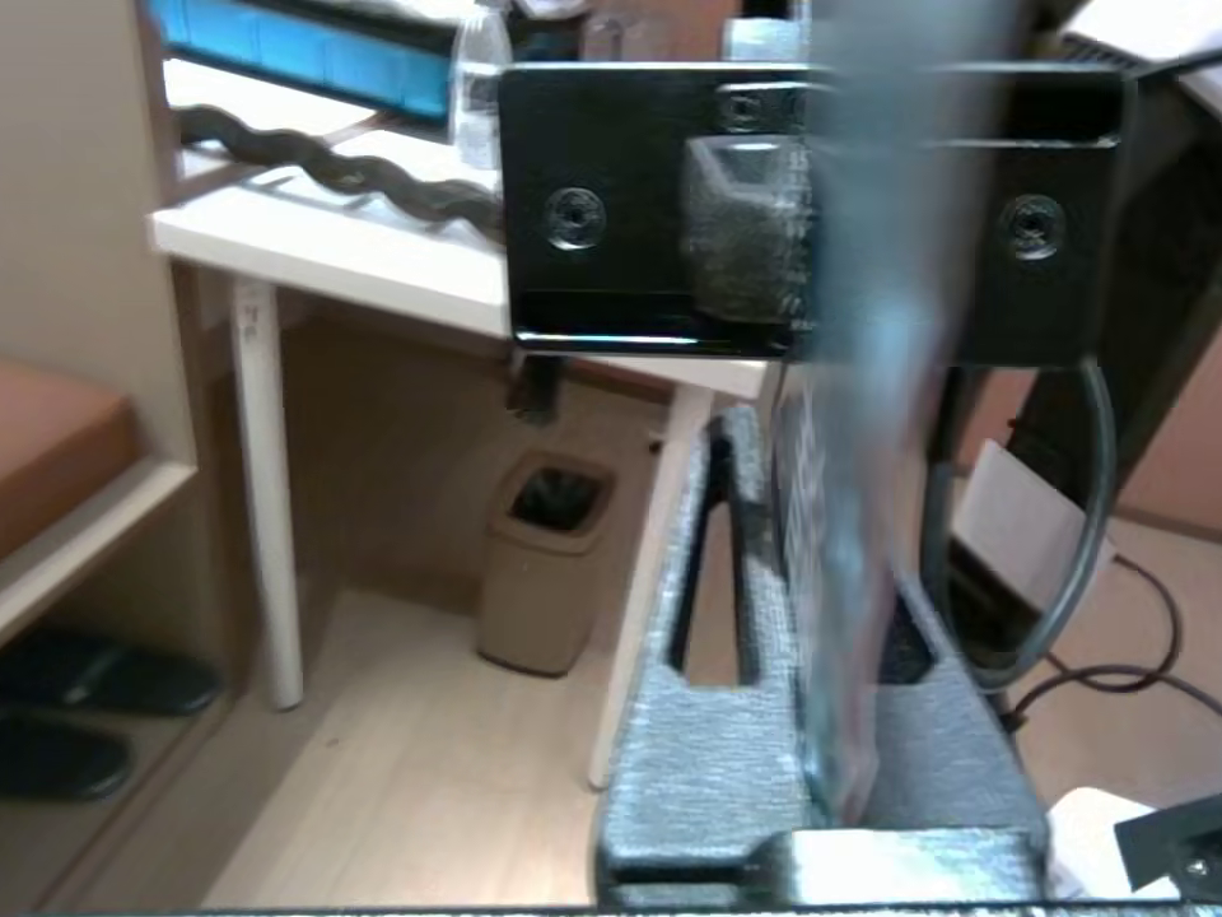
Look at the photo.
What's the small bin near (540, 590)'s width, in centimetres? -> 16.6 centimetres wide.
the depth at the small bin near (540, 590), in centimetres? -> Its depth is about 122.8 centimetres.
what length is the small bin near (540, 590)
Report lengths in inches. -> It comes to about 13.7 inches.
